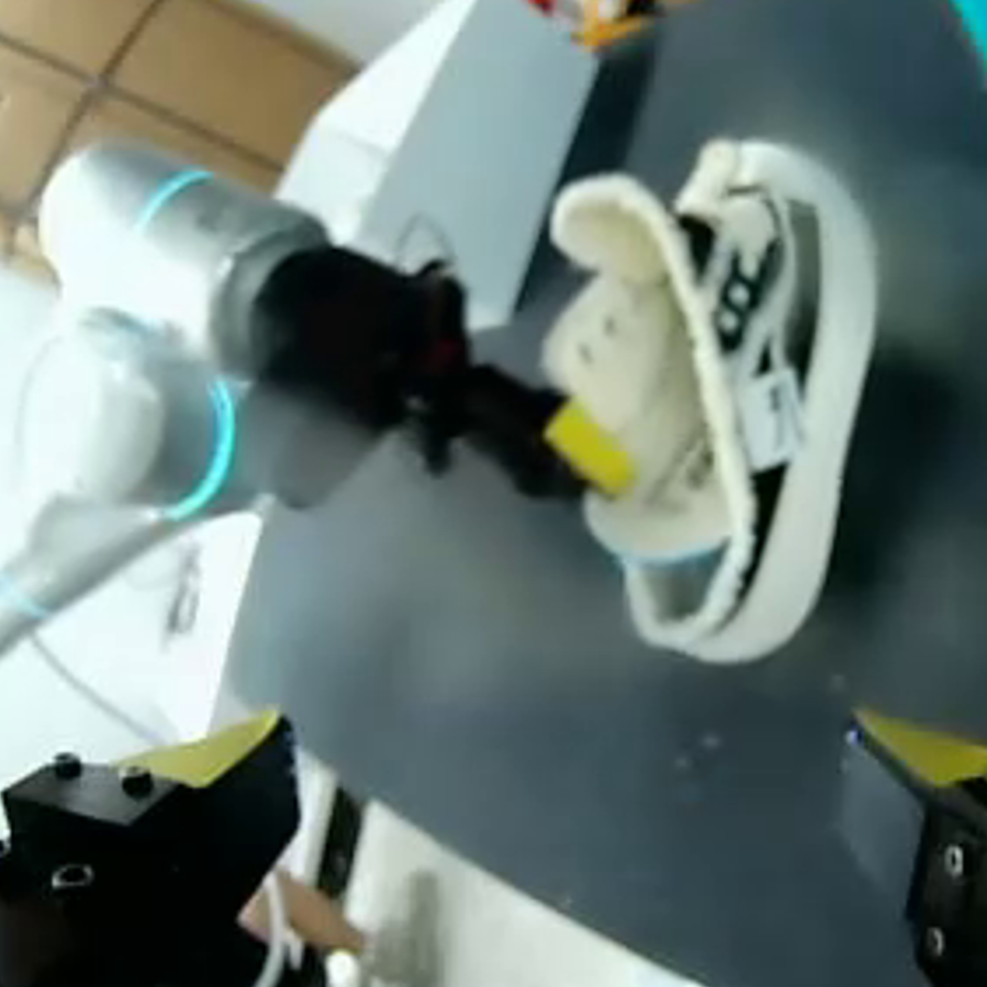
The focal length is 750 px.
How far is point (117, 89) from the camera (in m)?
1.234
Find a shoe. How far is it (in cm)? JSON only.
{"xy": [715, 348], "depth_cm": 25.9}
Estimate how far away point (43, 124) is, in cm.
113.5
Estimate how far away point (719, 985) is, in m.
0.256
